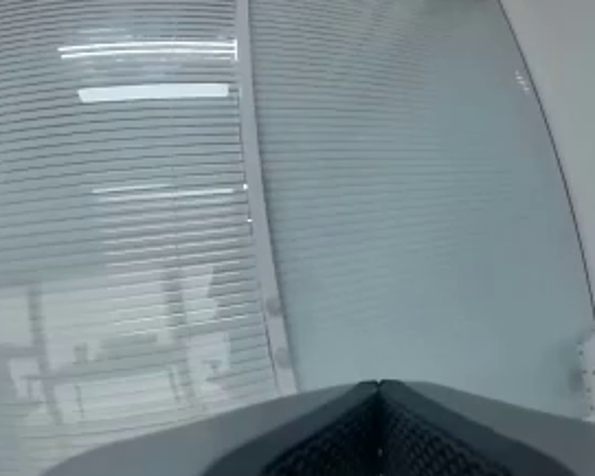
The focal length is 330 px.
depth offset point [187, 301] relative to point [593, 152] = -27.8 centimeters.
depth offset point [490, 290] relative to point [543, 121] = -18.0 centimeters.
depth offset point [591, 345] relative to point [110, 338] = 15.8 centimeters.
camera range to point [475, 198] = 84.6 centimeters.
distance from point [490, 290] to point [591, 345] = 46.7 centimeters.
